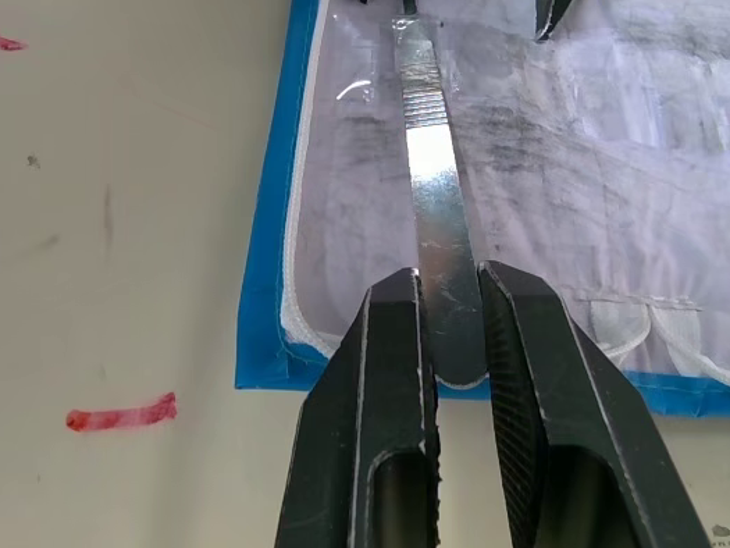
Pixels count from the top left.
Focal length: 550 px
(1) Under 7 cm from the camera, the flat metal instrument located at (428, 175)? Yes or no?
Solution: no
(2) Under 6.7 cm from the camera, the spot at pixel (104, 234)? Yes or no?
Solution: no
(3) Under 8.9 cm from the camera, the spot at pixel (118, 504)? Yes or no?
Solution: no
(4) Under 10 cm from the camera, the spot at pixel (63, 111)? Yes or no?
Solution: no
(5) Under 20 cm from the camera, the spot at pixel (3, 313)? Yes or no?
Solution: yes
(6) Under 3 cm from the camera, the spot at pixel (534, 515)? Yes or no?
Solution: no
